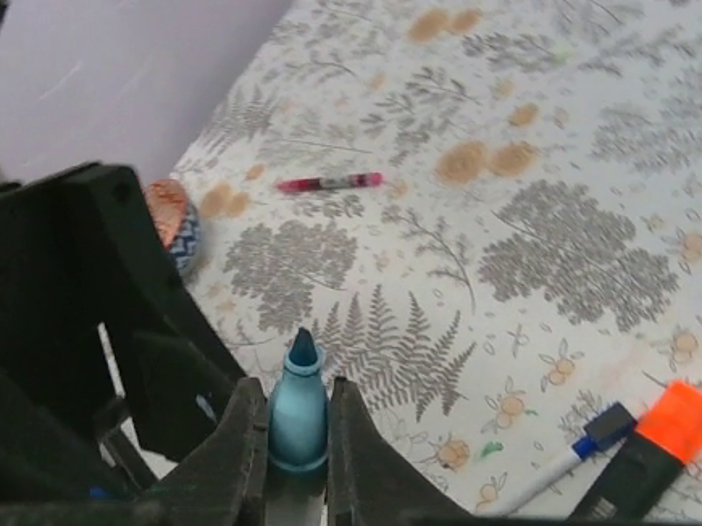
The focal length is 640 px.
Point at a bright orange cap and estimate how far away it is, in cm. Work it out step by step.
Location: (686, 417)
Edges: (663, 447), (699, 392)
Span in the image = √((699 − 663)² + (447 − 392)²) = 66 px
Actual span ≈ 3.1 cm
Distance = focal length × actual span ÷ span in the image = 640 × 3.1 ÷ 66 = 30.1 cm
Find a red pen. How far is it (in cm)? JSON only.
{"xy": [357, 179], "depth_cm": 52.5}
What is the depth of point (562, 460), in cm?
32.8
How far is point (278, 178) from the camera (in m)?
0.605
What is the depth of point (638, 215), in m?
0.368
